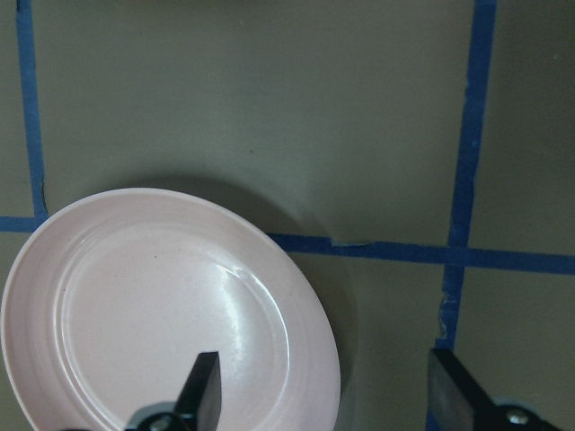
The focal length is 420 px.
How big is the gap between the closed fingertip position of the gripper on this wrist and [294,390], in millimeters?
91

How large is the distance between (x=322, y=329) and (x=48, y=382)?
0.18m

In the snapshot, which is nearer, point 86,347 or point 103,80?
point 103,80

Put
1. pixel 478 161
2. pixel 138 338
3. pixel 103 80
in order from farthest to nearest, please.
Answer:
pixel 138 338 → pixel 103 80 → pixel 478 161

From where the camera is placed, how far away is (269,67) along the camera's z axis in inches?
8.42

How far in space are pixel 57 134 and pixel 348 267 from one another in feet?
0.60

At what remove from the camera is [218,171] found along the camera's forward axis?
230mm

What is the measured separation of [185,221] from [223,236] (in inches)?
0.89

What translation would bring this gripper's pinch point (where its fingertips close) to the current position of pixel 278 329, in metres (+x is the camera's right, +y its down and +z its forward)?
(-0.019, 0.007, 0.077)

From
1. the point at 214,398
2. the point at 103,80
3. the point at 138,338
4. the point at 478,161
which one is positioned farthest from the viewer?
the point at 138,338

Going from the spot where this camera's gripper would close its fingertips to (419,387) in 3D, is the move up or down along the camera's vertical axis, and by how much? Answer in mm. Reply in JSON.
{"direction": "down", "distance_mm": 38}

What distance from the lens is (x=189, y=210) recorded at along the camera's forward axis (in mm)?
221

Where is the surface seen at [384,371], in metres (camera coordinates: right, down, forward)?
(0.054, 0.087, 0.235)

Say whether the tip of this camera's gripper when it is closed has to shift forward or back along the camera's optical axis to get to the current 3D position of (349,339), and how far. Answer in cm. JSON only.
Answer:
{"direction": "forward", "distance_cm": 7.5}

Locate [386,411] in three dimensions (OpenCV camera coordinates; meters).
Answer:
(0.056, 0.112, 0.240)

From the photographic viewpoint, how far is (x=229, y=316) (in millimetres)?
242

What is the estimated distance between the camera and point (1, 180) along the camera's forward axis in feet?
0.84

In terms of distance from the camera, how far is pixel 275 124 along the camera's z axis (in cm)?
21.9

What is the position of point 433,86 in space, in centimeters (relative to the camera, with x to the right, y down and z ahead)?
(6.9, -6.3, 20.1)

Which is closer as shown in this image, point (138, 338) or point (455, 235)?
point (455, 235)

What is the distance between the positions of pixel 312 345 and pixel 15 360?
186 millimetres

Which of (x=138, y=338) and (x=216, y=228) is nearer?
(x=216, y=228)

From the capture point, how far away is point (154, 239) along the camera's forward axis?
0.787 ft

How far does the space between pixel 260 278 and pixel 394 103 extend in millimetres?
116

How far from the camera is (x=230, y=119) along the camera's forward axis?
22.3cm

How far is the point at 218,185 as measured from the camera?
0.23 m

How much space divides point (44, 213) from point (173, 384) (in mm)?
133
